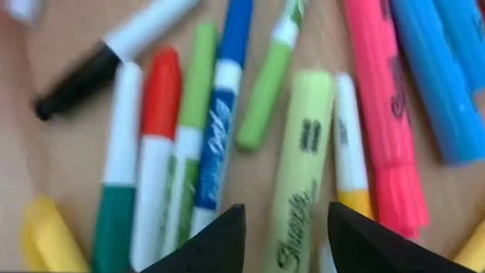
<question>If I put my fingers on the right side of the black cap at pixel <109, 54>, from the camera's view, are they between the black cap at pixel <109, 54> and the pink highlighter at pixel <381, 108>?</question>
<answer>yes</answer>
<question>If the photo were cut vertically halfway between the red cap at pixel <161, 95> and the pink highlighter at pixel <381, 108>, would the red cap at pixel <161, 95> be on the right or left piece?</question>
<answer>left</answer>
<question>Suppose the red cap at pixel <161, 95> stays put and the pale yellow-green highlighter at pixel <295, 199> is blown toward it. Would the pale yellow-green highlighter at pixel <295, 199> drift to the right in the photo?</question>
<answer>no</answer>
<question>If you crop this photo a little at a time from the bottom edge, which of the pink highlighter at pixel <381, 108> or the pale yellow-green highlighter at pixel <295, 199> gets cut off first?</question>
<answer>the pale yellow-green highlighter</answer>
